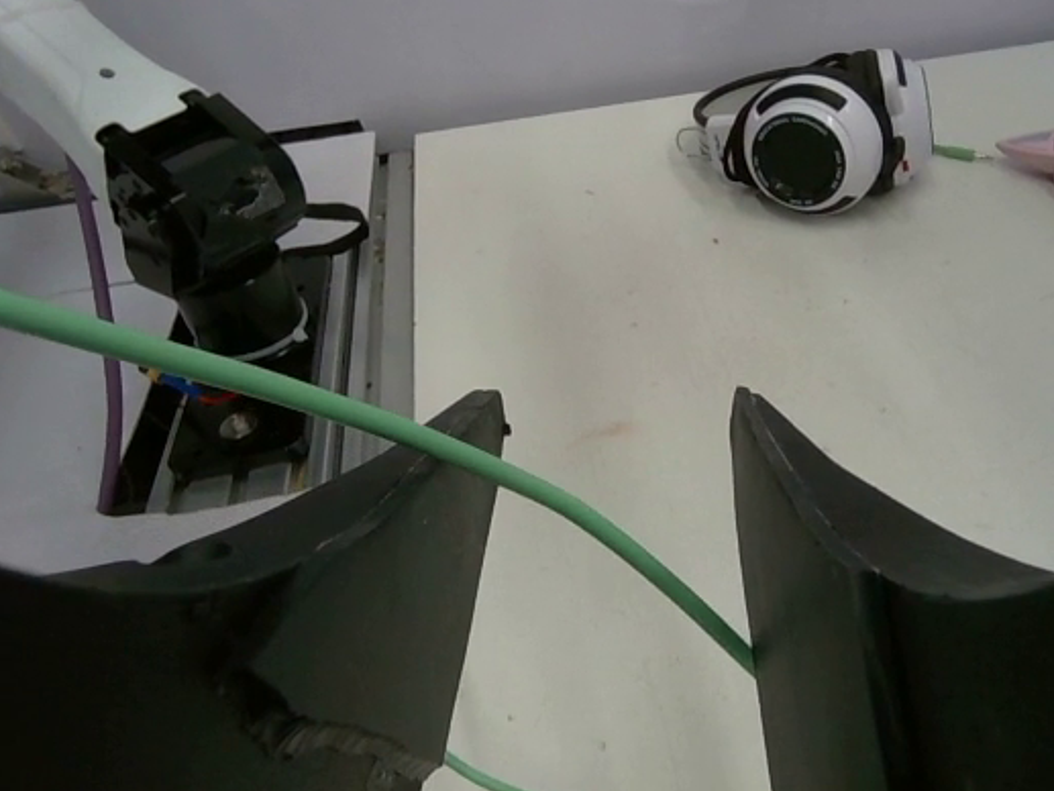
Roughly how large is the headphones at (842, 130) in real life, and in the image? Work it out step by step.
Physical size ~ 14.9 cm
Edge pixels: (716, 164), (927, 108)
Apparent size = sqrt((927 - 716)**2 + (164 - 108)**2) = 218 px
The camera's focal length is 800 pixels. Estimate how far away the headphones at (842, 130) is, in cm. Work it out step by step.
Distance = focal length * physical size / apparent size = 800 * 14.9 / 218 = 54.7 cm
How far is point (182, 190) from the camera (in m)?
0.373
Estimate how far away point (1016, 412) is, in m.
0.416
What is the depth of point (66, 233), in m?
0.614
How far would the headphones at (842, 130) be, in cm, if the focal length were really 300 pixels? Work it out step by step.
Distance = focal length * physical size / apparent size = 300 * 14.9 / 218 = 20.5 cm
